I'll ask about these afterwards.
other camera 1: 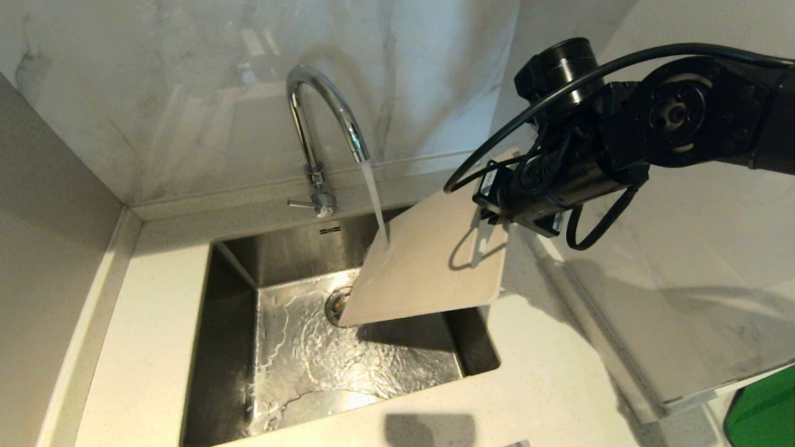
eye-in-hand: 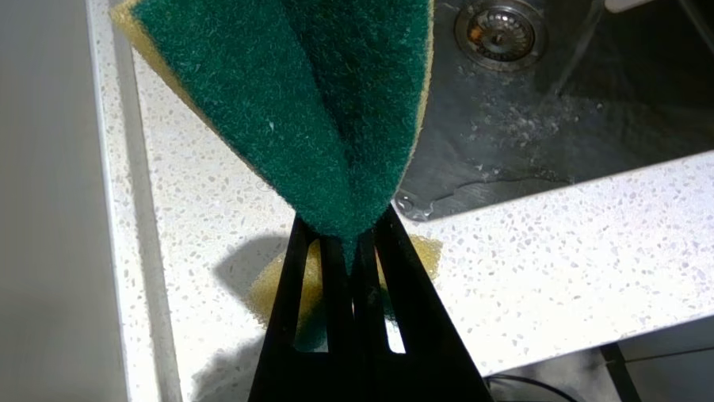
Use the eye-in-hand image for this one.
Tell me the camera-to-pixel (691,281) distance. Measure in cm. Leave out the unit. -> 33.9
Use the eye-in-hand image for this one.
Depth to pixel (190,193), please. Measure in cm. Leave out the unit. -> 34.2
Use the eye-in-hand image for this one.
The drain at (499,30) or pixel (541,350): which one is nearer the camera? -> pixel (541,350)
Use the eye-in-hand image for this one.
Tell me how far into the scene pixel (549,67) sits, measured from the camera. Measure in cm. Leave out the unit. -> 67.5
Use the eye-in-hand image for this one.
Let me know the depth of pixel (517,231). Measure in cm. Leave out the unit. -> 34.6
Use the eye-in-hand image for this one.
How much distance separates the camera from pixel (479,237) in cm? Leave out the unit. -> 34.2
